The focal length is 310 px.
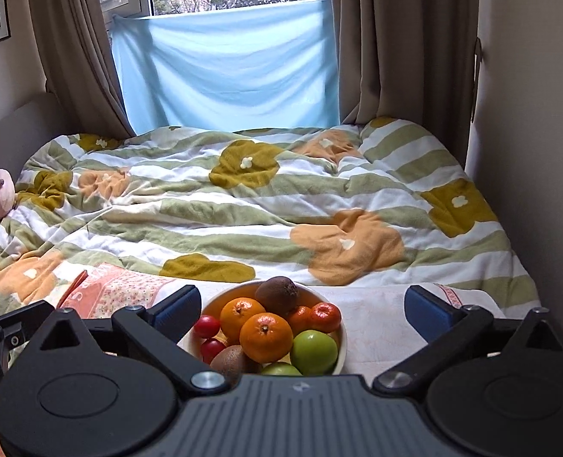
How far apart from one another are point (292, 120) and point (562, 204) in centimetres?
126.6

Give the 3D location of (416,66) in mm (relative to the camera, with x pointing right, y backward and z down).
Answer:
(535, -1068, -646)

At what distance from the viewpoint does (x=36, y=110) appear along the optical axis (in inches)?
47.56

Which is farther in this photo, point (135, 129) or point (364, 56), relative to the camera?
point (135, 129)

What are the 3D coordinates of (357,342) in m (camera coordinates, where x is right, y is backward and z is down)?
(0.099, -0.394, 0.152)

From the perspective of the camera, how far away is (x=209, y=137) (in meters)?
1.22

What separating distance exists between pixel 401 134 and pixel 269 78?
736mm

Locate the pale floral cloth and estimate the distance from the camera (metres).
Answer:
(380, 326), 0.408 metres

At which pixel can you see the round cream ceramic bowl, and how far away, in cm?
(340, 348), 36.0 cm

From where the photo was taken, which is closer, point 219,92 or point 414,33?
point 414,33

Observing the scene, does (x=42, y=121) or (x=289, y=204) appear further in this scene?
(x=42, y=121)

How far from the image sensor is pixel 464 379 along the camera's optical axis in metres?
0.05

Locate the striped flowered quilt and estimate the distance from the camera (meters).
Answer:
(253, 206), 0.938 meters

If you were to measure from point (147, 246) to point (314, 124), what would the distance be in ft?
3.41

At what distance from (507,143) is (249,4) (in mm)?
1298

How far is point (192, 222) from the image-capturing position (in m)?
0.93

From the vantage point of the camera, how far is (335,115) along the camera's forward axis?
150.2 centimetres

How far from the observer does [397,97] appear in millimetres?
1129

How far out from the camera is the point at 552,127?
0.65m

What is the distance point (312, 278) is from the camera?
2.359ft
